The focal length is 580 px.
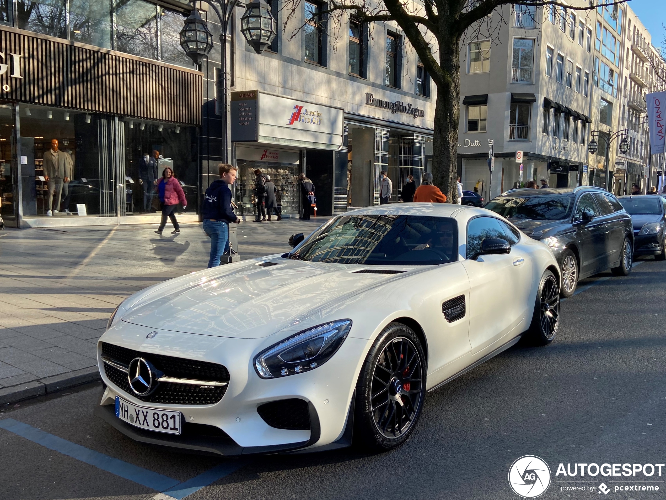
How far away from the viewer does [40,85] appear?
13945mm

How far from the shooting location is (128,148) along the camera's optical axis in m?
16.6

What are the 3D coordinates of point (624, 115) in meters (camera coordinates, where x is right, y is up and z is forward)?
(32.01, 14.69, 63.16)

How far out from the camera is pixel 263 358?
9.82 ft

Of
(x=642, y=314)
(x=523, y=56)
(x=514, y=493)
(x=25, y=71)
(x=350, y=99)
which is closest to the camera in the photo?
(x=514, y=493)

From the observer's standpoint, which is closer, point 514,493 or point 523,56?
point 514,493

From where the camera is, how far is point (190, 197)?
18.4m

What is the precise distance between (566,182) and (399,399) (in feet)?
161

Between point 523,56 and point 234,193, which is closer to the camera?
point 234,193

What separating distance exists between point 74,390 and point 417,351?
281 cm

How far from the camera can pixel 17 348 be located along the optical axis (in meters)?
5.27

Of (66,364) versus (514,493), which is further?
(66,364)

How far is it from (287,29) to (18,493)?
19382 mm

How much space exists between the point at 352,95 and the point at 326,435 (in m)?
21.7

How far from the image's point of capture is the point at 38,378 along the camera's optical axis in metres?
4.56

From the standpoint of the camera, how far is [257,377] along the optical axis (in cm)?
295

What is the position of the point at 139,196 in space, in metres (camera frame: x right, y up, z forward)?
(-5.73, 1.59, 17.05)

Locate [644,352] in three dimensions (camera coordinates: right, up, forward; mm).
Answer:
(3021, -987, 5574)

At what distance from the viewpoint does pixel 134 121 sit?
1673 cm

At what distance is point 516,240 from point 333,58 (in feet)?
60.3

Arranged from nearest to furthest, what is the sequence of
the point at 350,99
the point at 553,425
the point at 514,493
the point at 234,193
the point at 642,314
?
1. the point at 514,493
2. the point at 553,425
3. the point at 642,314
4. the point at 234,193
5. the point at 350,99

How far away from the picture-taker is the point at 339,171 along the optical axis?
23.5 m

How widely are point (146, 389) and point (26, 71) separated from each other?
43.0 feet
